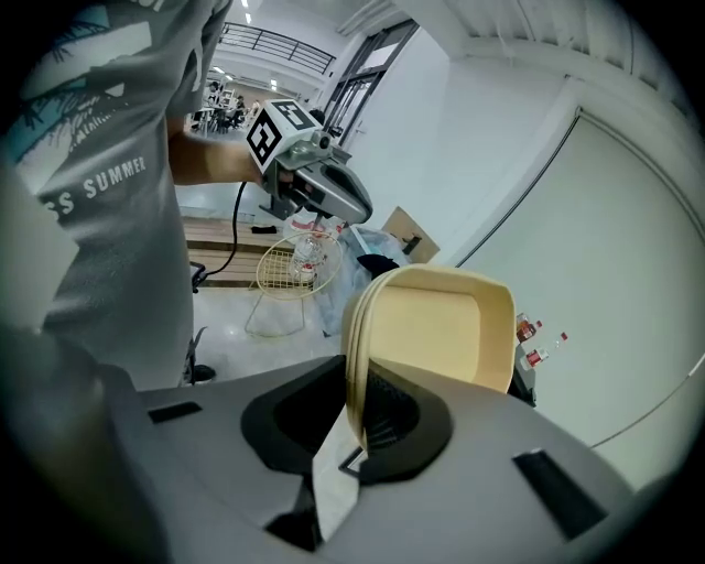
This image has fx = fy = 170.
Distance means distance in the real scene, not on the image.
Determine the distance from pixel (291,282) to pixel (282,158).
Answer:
1366 millimetres
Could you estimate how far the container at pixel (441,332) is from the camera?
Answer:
150 millimetres
